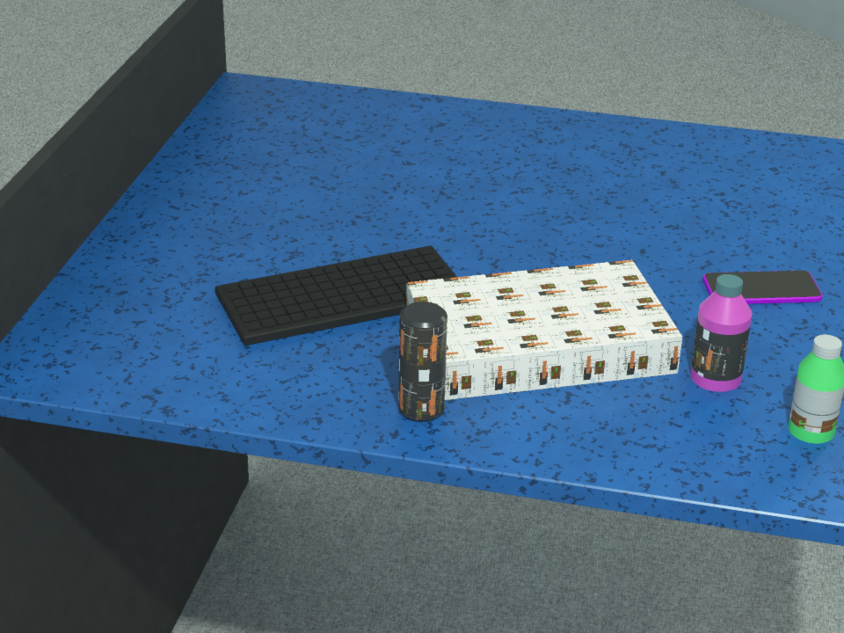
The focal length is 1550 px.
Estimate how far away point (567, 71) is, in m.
4.790
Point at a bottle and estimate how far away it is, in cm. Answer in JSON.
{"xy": [818, 392], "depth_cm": 171.4}
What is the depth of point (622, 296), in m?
1.905
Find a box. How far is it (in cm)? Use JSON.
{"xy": [550, 328], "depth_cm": 184.2}
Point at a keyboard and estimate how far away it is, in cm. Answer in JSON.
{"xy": [327, 294], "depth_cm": 196.8}
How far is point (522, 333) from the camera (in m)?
1.832
